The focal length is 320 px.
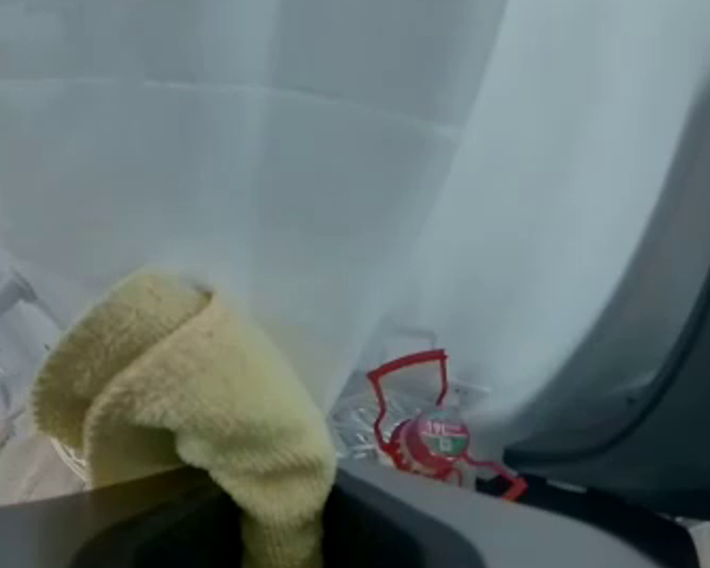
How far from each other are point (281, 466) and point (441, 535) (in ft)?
0.137

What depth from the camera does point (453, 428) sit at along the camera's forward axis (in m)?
0.327

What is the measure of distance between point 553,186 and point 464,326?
0.709 feet

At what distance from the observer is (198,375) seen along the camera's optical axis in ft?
0.225

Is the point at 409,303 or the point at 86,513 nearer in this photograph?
the point at 86,513

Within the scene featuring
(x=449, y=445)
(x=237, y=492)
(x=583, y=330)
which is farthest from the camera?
(x=583, y=330)

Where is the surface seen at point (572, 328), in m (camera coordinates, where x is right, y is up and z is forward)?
(0.308, -0.058, 0.428)

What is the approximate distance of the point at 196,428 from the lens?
6.8 centimetres

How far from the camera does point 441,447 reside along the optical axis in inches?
12.12

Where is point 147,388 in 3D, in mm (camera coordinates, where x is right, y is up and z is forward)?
(-49, -25, 64)

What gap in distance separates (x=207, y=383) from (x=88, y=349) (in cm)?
3.6

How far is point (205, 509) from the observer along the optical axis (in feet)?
0.208

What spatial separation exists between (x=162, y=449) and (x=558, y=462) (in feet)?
1.365

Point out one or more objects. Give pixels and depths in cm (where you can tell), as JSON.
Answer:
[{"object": "water dispenser", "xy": [239, 62]}, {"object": "yellow cloth", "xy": [175, 394], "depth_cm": 6.6}]

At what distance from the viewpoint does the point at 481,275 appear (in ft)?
1.311

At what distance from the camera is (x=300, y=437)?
78mm

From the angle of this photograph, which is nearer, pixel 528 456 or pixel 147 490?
pixel 147 490

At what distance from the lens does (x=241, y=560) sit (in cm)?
7.7
